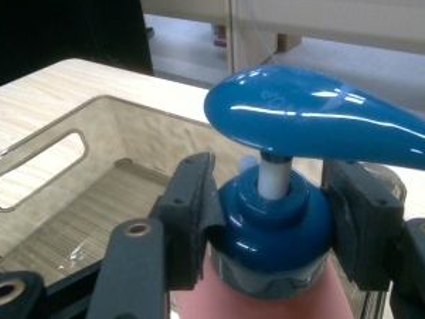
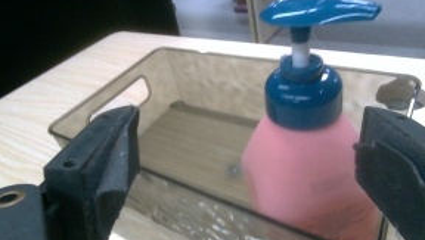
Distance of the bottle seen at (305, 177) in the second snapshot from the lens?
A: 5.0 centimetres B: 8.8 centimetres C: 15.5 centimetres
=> C
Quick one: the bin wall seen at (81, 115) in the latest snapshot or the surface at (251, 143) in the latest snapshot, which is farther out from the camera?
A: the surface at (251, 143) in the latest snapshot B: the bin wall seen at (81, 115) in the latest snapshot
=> B
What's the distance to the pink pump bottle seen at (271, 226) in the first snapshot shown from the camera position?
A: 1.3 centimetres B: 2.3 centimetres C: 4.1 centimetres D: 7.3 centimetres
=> D
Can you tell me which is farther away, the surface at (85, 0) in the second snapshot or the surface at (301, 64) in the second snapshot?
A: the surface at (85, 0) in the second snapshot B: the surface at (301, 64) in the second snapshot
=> A
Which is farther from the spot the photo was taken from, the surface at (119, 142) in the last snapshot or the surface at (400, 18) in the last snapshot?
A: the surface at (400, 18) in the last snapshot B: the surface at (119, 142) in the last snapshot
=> A
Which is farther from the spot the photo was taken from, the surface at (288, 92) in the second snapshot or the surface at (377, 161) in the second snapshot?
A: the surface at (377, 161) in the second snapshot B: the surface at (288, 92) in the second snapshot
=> B
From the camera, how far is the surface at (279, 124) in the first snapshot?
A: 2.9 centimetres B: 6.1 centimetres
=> B
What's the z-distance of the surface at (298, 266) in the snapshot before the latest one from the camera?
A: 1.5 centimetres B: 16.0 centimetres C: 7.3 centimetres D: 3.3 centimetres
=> C
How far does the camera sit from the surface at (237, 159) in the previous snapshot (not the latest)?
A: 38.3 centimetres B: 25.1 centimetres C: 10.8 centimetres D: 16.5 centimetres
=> B
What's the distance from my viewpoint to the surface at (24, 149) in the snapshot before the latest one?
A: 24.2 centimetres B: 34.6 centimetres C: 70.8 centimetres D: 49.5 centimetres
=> A
